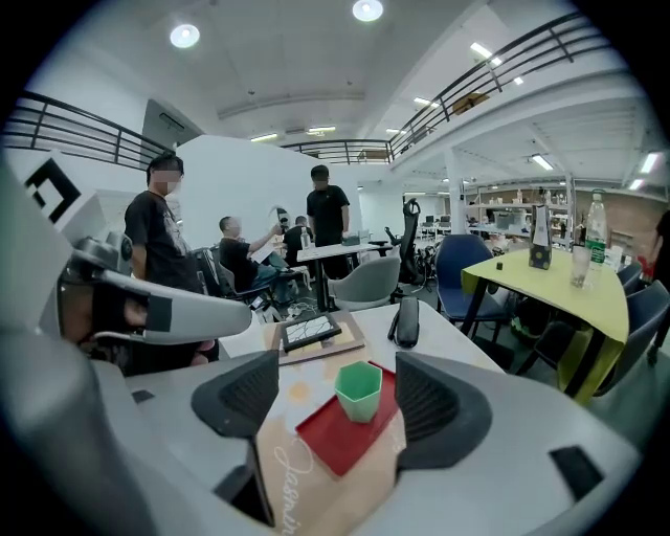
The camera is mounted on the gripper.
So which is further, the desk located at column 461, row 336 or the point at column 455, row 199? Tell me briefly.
The point at column 455, row 199.
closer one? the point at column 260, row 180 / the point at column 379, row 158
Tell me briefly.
The point at column 260, row 180, I think.
